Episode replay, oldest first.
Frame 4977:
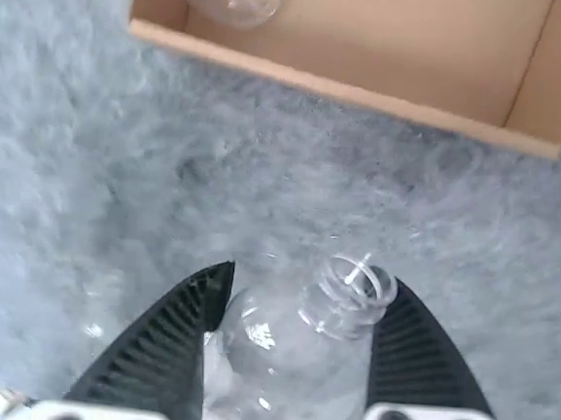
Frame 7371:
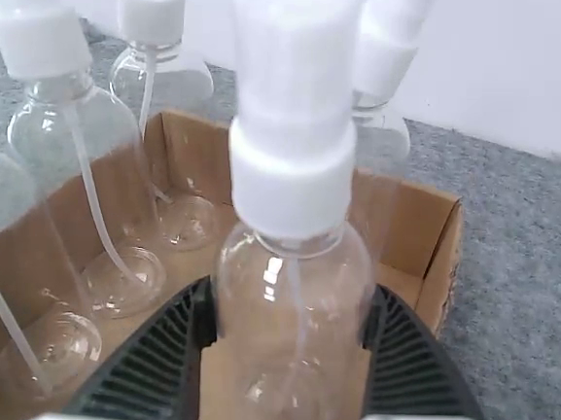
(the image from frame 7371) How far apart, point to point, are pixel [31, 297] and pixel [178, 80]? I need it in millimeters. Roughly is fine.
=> 114
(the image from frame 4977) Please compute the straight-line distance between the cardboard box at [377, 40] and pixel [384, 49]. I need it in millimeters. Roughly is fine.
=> 5
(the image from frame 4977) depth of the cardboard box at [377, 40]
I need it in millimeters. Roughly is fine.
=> 206
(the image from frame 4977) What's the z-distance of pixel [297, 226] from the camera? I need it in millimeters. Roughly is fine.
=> 221
